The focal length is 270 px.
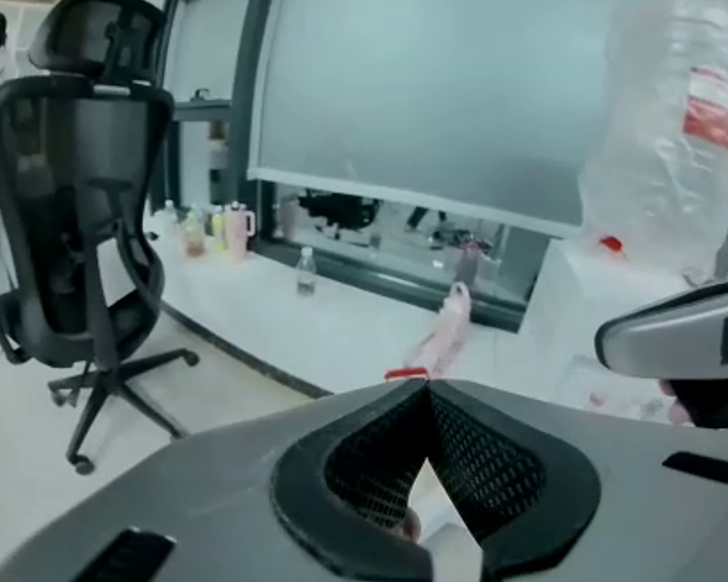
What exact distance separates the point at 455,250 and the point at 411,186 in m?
0.328

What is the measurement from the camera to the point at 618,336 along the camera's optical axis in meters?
0.104

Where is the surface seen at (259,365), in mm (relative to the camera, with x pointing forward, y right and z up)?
(1174, -454, -324)

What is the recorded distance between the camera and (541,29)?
500 mm

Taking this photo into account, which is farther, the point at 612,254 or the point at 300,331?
the point at 300,331

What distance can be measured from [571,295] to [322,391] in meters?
0.950

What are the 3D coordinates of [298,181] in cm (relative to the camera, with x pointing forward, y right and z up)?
(113.1, -29.9, 47.2)

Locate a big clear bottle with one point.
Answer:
[680,116]

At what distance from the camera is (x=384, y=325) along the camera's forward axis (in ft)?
3.152

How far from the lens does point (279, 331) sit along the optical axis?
1020 millimetres

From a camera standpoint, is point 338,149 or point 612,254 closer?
point 612,254

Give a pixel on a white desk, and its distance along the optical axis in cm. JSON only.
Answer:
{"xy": [361, 331], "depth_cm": 93.8}

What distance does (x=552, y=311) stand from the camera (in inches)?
16.47

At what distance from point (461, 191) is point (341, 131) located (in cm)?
53.1

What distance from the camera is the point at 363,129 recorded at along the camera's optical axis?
919 millimetres

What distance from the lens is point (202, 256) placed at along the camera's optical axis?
125.4 centimetres

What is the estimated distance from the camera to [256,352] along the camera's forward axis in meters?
1.142

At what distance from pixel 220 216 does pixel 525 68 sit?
1.369 meters

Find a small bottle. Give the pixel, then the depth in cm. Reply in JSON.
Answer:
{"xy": [307, 270], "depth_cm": 91.4}

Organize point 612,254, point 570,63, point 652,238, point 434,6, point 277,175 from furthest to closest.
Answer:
point 277,175
point 434,6
point 570,63
point 612,254
point 652,238
